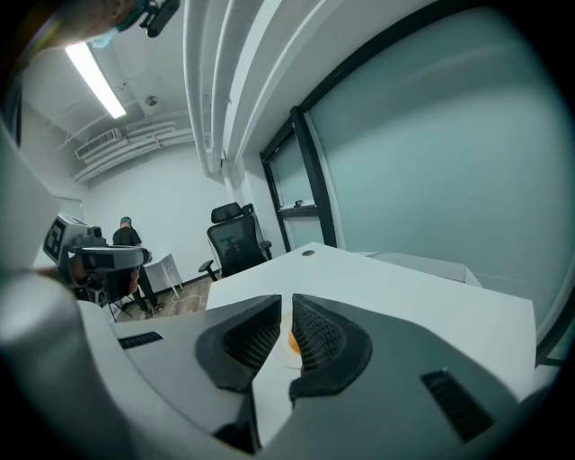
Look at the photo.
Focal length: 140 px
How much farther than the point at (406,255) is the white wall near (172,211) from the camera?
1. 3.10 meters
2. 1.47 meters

2.

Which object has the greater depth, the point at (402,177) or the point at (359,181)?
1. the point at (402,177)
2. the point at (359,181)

2.

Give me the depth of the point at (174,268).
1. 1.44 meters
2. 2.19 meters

2.

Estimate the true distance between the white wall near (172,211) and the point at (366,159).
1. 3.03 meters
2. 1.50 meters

1.

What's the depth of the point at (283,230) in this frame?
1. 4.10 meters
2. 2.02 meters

2.

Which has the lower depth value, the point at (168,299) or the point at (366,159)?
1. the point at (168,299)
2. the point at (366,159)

2.

